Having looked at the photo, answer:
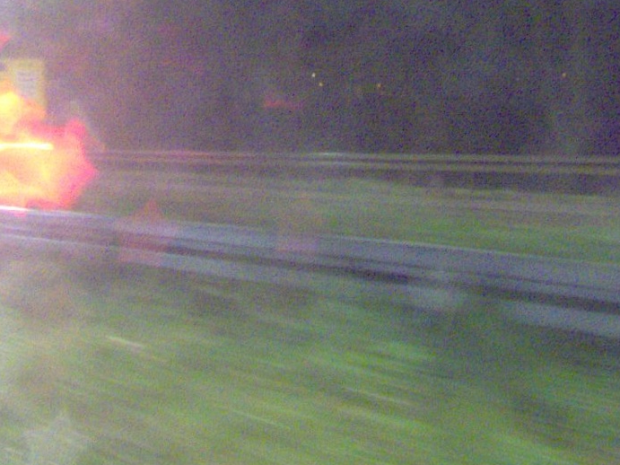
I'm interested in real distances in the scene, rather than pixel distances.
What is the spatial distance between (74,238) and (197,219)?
0.99 meters

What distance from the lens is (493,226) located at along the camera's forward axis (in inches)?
165

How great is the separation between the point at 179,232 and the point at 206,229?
260 millimetres

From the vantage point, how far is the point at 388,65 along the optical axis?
24.9 meters

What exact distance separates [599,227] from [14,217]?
14.6 ft

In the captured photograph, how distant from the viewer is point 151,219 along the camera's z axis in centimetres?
550

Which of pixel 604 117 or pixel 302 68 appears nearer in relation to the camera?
pixel 604 117

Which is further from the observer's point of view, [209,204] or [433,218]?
[209,204]

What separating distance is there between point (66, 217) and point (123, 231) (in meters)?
0.52

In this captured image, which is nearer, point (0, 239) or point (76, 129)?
point (0, 239)

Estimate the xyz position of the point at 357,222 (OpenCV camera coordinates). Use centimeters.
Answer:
(24, -5, 452)

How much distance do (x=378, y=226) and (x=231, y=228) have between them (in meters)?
0.99

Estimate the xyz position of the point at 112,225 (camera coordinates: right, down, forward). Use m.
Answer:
(-1.26, -0.05, 5.79)

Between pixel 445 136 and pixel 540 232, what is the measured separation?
16480mm

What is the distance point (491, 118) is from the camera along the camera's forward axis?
21.0 meters

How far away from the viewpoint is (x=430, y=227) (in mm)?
4563

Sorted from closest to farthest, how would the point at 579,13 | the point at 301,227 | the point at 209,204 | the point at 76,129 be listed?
the point at 301,227
the point at 209,204
the point at 579,13
the point at 76,129

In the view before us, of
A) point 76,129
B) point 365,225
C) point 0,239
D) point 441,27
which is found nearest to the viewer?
point 365,225

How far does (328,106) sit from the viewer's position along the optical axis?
2404 cm

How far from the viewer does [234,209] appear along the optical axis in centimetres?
522

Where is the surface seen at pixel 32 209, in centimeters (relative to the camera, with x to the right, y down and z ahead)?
(-196, -16, 639)

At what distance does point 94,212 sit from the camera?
19.3ft

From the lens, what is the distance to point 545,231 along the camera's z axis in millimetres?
3972
